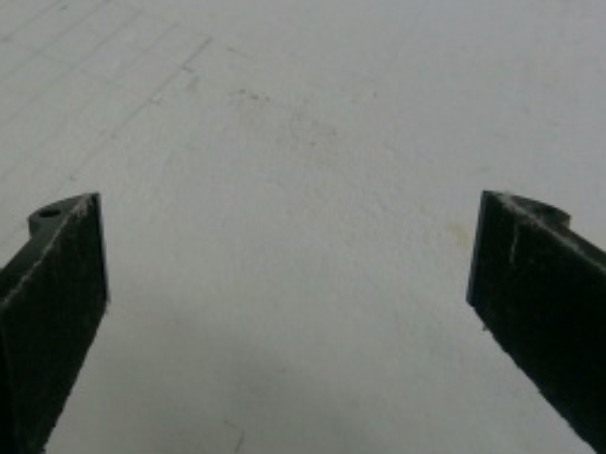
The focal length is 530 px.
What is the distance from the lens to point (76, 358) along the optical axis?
8.5 centimetres

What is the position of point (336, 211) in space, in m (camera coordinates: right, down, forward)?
(0.011, -0.005, 0.182)

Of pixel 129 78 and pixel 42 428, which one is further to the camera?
pixel 129 78

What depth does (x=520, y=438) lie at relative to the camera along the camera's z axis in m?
0.147

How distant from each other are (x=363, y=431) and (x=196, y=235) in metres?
0.076

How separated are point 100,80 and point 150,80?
21mm

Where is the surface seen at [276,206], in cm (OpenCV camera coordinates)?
(-0.9, -0.7, 17.9)

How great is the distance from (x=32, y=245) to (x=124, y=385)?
74 millimetres

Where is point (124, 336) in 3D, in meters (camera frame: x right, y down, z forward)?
(-0.051, 0.031, 0.146)

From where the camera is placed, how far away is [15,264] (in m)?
0.071

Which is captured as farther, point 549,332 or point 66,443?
point 66,443

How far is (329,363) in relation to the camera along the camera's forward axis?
0.150 m

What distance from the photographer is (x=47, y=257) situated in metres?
0.074

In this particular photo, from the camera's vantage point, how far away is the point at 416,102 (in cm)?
21.9

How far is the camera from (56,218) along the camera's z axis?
3.34 inches

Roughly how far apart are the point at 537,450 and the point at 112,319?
0.119 m

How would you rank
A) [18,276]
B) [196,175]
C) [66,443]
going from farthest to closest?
[196,175] → [66,443] → [18,276]

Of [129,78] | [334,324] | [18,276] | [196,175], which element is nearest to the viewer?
[18,276]

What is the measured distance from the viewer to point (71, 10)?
0.229 metres

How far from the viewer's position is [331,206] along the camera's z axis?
0.598 feet

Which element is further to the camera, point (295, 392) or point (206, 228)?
point (206, 228)

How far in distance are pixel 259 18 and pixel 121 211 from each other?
0.124m

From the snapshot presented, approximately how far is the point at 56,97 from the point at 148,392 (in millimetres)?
125
